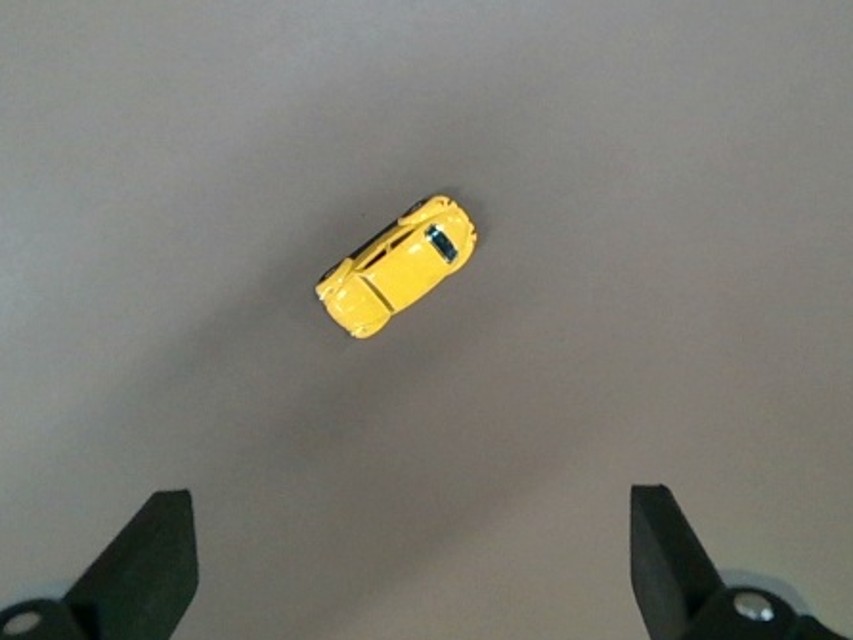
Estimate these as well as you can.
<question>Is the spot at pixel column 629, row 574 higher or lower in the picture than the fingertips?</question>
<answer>lower</answer>
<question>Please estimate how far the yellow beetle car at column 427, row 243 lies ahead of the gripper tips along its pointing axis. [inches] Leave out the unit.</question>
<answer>11.6</answer>
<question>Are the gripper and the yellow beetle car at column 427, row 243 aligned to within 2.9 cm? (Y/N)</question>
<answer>Y</answer>
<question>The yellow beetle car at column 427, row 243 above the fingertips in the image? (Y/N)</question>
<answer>Y</answer>
